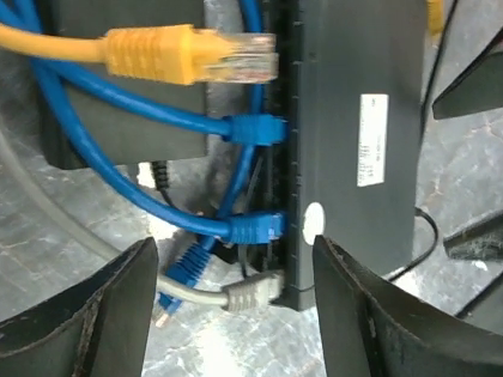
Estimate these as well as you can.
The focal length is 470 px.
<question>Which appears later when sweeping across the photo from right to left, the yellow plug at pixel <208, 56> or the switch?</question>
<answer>the yellow plug</answer>
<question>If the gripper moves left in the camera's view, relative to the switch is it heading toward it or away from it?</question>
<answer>away from it</answer>
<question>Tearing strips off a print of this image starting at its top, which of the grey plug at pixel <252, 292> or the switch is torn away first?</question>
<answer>the switch</answer>
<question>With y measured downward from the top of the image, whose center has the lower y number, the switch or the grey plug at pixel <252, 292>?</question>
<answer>the switch</answer>
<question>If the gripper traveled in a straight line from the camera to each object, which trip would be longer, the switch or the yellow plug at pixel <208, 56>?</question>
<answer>the switch</answer>
